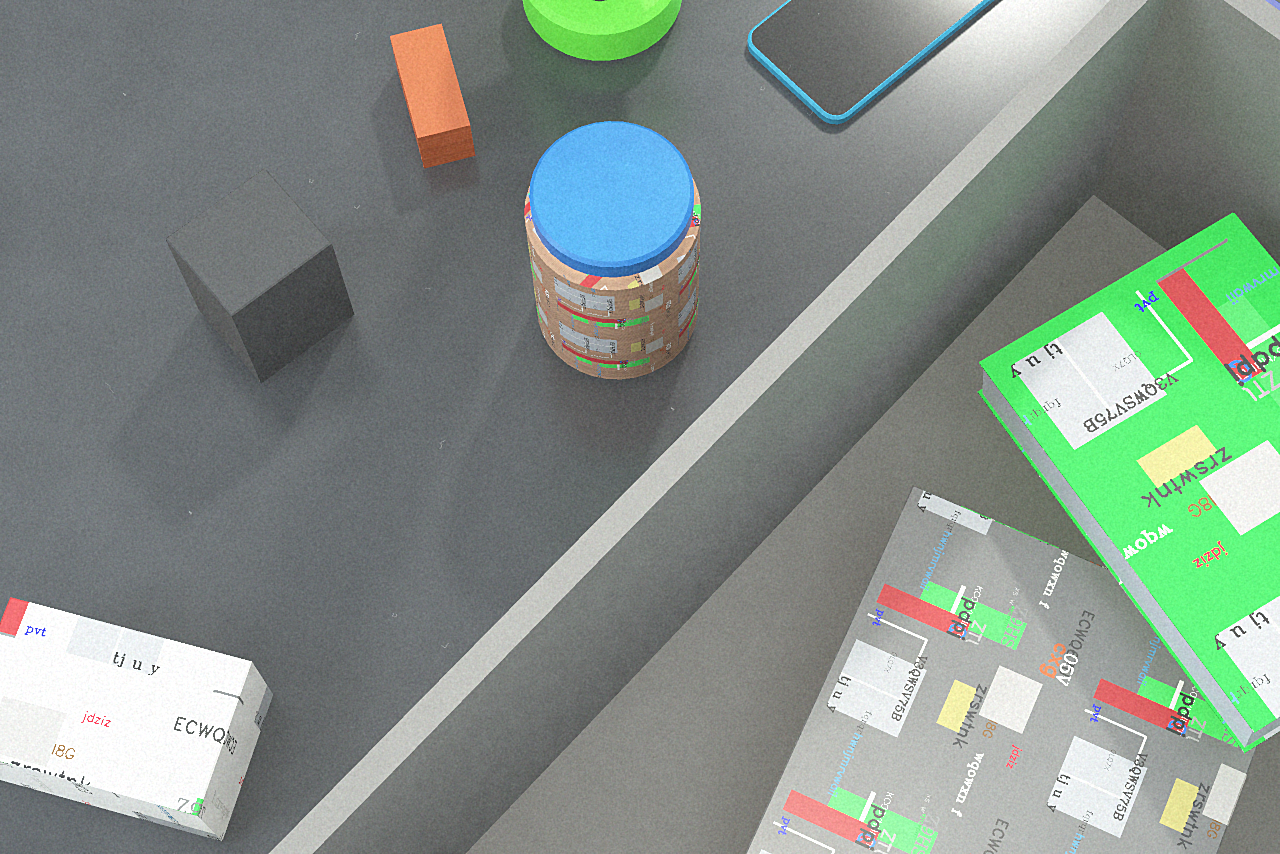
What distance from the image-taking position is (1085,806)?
1010mm

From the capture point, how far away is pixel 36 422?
1.152 m

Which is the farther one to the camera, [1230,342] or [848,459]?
[848,459]

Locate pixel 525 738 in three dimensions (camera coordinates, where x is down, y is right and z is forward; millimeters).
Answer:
(143, -53, 996)

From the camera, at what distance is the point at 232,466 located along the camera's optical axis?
1.141m

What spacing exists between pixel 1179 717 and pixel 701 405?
296mm

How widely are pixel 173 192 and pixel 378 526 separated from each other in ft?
0.763

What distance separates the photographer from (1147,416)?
1.028 meters

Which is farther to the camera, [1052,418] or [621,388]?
[621,388]

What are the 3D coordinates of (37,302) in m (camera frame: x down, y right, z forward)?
(-0.068, -0.328, 1.179)

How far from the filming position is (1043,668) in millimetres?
1035

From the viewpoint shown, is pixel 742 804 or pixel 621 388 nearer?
pixel 742 804

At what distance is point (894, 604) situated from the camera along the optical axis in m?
1.048

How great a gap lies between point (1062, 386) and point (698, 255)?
0.635 ft

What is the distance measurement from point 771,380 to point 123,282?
0.434 metres

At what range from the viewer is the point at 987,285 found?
1131 mm

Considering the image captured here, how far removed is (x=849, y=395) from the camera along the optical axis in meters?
1.048

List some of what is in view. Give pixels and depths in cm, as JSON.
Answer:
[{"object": "box", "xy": [126, 718], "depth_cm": 102.7}]
